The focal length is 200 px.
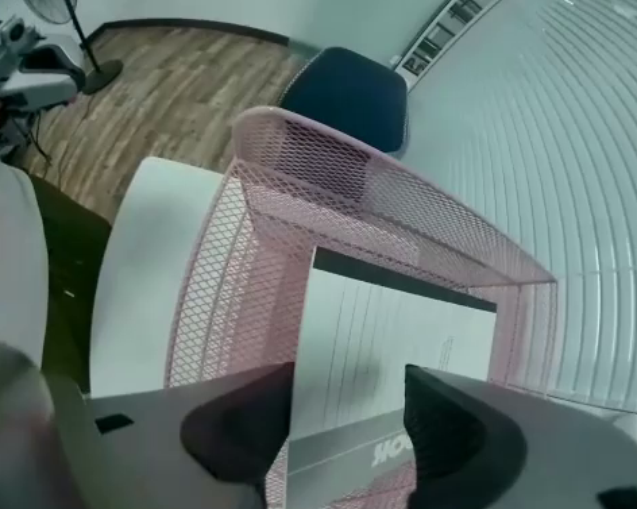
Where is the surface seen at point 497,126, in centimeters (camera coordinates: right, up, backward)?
(36.6, 28.1, -28.9)

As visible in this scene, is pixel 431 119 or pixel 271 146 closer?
pixel 271 146

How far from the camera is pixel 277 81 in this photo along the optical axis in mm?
1367

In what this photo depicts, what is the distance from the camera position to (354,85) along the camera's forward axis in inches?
20.77

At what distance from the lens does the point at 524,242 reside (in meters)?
0.209

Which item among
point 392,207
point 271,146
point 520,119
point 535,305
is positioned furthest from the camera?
point 520,119

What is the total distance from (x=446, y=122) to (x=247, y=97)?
144.7cm

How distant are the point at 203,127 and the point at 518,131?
1623 millimetres

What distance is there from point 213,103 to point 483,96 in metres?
1.633

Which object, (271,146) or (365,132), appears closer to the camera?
(271,146)

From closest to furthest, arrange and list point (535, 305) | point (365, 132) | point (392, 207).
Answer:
point (392, 207), point (535, 305), point (365, 132)

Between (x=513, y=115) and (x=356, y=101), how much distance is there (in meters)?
0.474

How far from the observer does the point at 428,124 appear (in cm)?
55.5

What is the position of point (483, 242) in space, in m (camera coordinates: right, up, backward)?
(0.116, 0.009, -0.115)

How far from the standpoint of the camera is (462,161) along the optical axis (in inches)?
14.87

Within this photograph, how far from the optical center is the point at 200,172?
0.345 meters

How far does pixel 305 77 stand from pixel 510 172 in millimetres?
616

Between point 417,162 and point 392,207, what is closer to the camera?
point 392,207

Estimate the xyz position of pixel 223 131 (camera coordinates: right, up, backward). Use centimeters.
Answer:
(-65.4, 81.0, -121.4)

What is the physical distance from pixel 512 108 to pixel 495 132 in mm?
68

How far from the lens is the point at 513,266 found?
0.133 metres

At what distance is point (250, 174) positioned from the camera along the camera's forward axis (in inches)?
4.70

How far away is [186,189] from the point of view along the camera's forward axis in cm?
33.3
